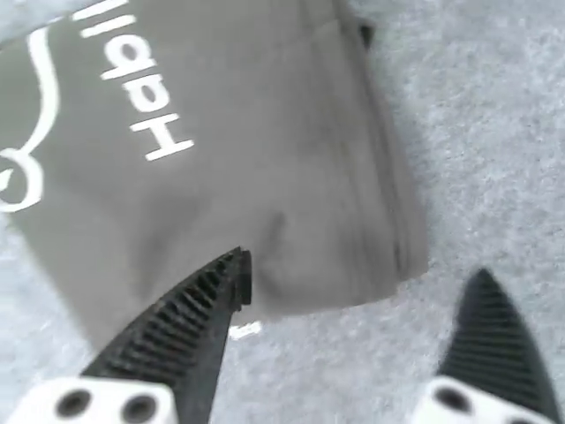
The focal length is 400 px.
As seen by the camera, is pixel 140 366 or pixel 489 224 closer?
pixel 140 366

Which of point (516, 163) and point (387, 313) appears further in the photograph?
point (387, 313)

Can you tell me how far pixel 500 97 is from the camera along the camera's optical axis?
0.176 metres

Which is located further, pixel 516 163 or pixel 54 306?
pixel 54 306

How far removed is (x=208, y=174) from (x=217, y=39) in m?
0.057

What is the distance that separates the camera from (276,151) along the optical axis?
17.9 centimetres

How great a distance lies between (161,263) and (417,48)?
0.495ft

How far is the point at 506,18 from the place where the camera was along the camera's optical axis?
166 mm

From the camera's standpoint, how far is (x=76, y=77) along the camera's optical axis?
17.2cm

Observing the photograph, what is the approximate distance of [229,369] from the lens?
0.725 ft

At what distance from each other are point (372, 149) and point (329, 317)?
0.090 metres

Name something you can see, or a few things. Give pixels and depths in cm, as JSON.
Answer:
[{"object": "small white tag", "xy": [245, 330], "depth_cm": 21.3}]

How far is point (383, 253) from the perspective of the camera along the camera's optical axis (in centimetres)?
19.2

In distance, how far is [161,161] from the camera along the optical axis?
0.181 m

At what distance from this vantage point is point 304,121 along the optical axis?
0.175 meters

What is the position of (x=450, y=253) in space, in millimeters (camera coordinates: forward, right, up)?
(198, 85, -22)

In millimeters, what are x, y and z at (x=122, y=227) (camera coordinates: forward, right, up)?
(189, -73, -9)

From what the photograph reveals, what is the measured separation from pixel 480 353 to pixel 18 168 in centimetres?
19.4
